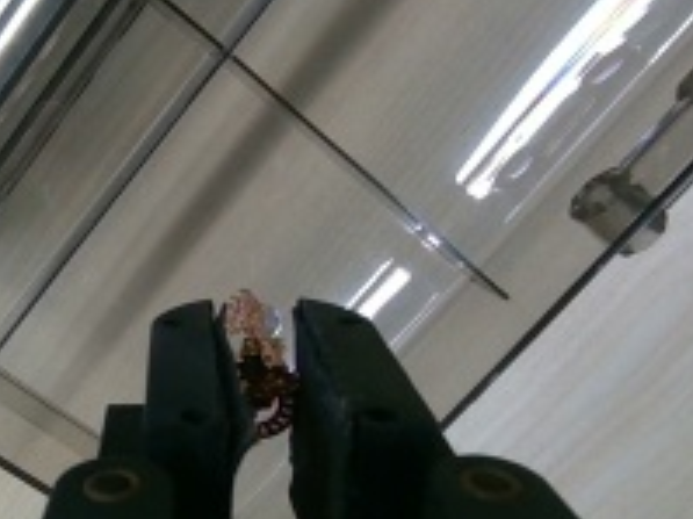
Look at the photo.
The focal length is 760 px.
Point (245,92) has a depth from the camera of 19.9 cm.
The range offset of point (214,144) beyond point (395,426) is 12.2 cm.
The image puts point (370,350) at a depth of 9.6 cm.
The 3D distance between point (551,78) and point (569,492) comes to 12.3 cm.
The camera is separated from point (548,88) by 21.5 cm.
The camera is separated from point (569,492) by 24.3 cm.
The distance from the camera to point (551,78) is 21.5 cm.
